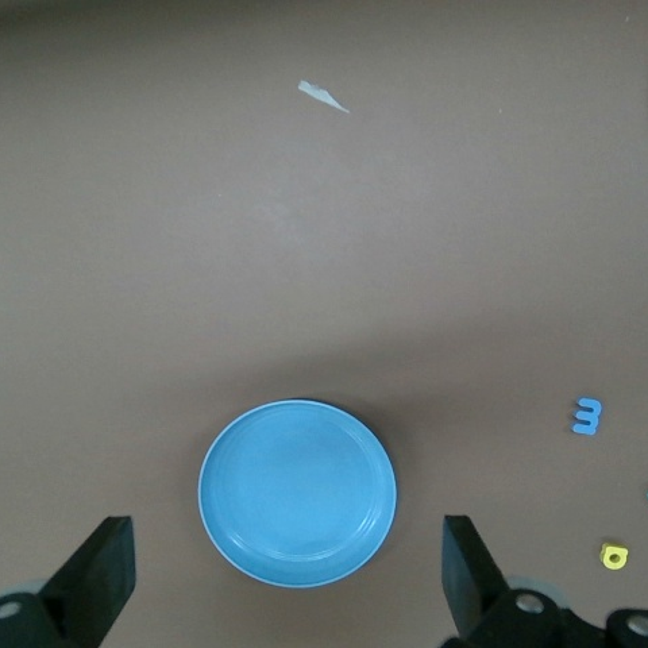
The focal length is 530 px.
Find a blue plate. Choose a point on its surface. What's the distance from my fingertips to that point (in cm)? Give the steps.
Where the fingertips would meet: at (289, 527), depth ≈ 16.4 cm
Blue plate: at (296, 482), depth ≈ 53.9 cm
Ahead = object depth − fingertip depth = 53.9 − 16.4 = 37.5 cm
Right of the fingertips ≈ -1.7 cm
Down from the fingertips ≈ 9.5 cm
Straight-line distance = √(ahead² + right² + down²) = √(37.5² + (-1.7)² + 9.5²) = 38.7 cm
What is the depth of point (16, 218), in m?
0.52
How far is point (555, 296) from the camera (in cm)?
52.0
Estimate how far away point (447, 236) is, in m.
0.51
